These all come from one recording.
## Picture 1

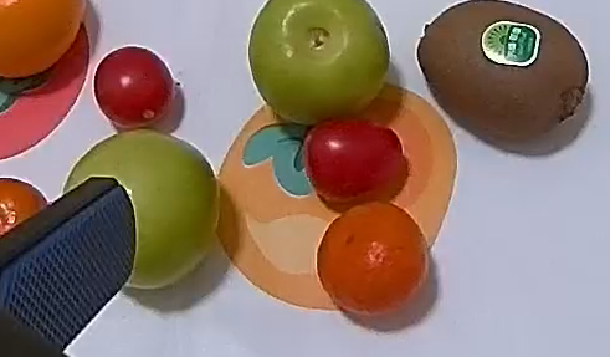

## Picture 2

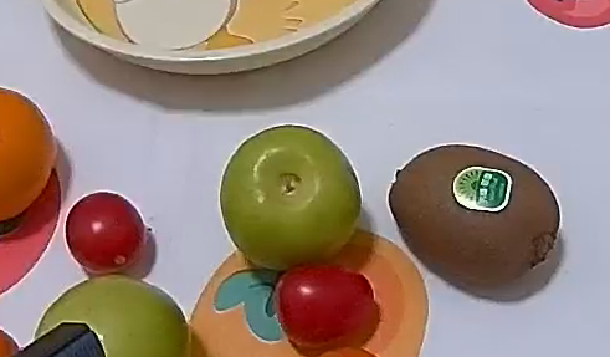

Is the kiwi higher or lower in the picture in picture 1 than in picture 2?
Higher

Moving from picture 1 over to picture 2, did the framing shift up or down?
Up

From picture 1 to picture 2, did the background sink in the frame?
Yes

